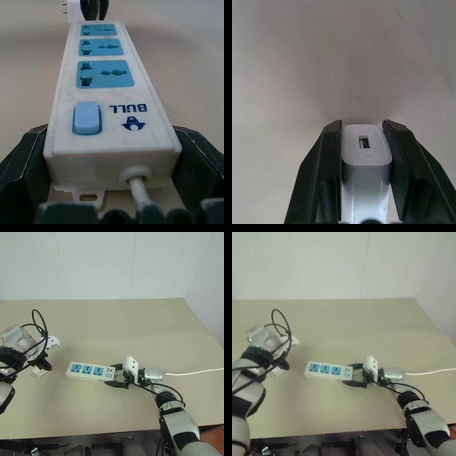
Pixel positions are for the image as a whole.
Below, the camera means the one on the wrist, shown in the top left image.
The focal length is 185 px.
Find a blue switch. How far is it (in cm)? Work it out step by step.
Location: (85, 117)
Endpoints: (73, 118), (100, 118)
Apparent size = 100 - 73 = 27 px
Actual size ~ 1.2 cm
Depth = focal length * actual size / apparent size = 185 * 1.2 / 27 = 8.2 cm
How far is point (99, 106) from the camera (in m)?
0.09
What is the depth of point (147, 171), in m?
0.07
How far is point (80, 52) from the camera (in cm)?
13.3
